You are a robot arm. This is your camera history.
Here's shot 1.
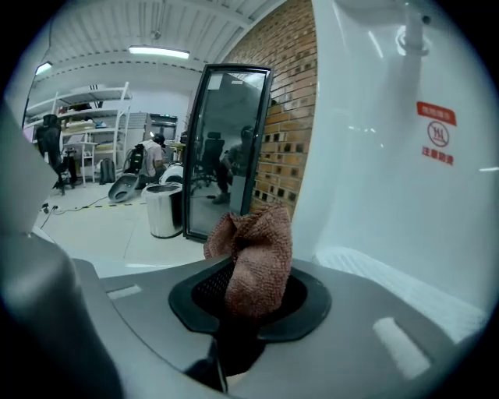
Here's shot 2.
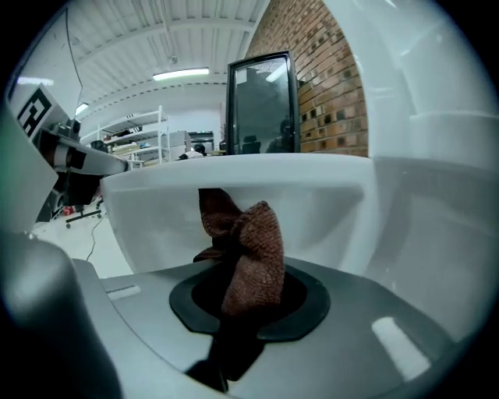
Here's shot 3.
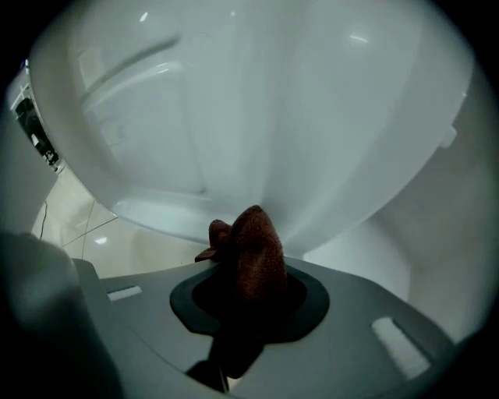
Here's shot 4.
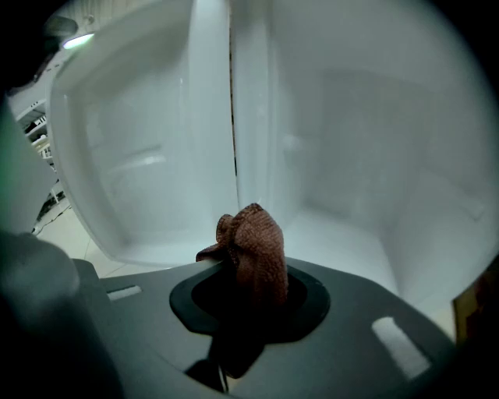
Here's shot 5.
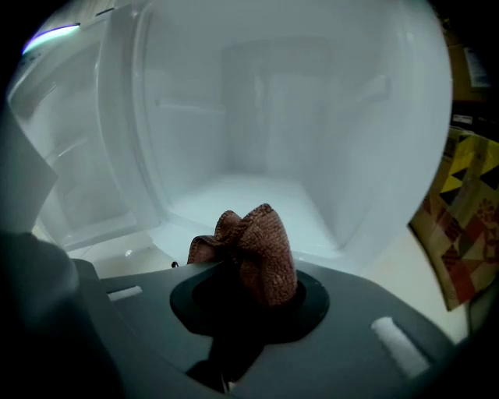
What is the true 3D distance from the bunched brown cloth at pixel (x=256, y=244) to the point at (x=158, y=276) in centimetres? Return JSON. {"answer_cm": 6.5}
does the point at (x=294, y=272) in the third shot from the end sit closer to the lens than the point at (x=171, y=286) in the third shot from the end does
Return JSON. {"answer": false}
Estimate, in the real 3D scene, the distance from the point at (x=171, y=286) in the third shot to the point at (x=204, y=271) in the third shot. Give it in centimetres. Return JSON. {"answer_cm": 2.3}
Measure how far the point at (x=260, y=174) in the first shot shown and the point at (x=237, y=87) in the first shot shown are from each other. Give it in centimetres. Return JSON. {"answer_cm": 51.4}
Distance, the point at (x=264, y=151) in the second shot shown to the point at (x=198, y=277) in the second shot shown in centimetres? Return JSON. {"answer_cm": 58.2}
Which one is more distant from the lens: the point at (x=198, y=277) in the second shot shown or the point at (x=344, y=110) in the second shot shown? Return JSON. {"answer": "point at (x=344, y=110) in the second shot shown"}
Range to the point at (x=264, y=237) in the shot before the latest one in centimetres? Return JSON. {"answer_cm": 6.9}
